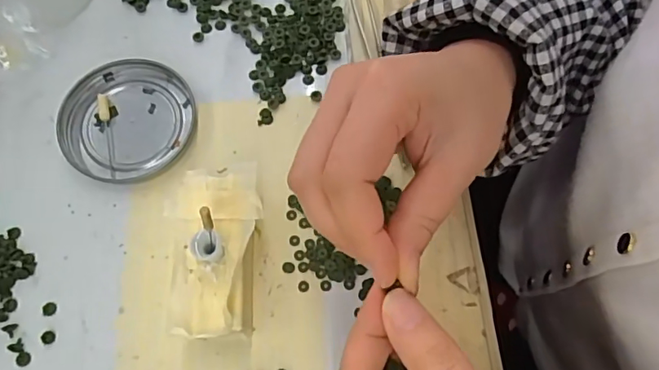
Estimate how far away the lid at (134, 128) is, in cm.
30.6
